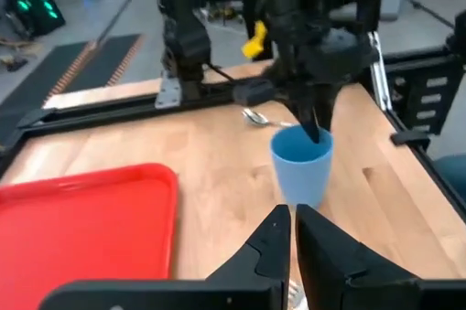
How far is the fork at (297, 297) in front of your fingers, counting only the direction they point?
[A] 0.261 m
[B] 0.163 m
[B] 0.163 m
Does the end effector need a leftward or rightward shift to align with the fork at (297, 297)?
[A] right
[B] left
[A] right
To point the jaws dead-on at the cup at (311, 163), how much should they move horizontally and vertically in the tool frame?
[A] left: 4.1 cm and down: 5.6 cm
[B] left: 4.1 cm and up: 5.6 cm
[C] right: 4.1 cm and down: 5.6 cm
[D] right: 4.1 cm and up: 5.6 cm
[C] right: 4.1 cm and down: 5.6 cm
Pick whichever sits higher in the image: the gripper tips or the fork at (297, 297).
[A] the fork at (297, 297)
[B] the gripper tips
[B] the gripper tips
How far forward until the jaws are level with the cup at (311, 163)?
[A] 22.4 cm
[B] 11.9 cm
[A] 22.4 cm
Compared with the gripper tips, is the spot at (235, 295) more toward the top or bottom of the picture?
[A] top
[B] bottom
[B] bottom
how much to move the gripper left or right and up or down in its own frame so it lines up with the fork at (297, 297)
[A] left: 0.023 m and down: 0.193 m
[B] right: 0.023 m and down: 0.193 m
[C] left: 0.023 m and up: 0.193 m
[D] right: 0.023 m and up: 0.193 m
[B] right: 0.023 m and down: 0.193 m
